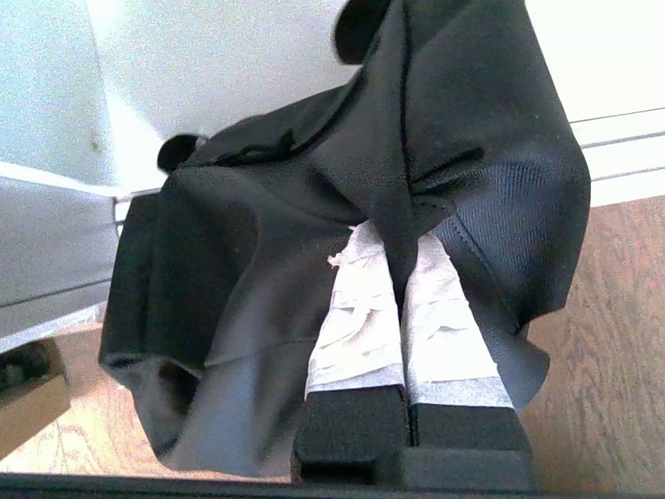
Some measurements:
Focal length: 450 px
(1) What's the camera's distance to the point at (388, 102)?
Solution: About 6.1 inches.
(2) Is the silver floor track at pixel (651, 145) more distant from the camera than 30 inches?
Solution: No.
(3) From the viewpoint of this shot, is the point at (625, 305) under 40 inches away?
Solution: Yes.
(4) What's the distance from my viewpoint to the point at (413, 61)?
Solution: About 6.4 inches.
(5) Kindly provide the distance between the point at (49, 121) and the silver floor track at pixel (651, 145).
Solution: About 26.6 inches.
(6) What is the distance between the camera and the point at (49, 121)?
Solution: About 14.9 inches.
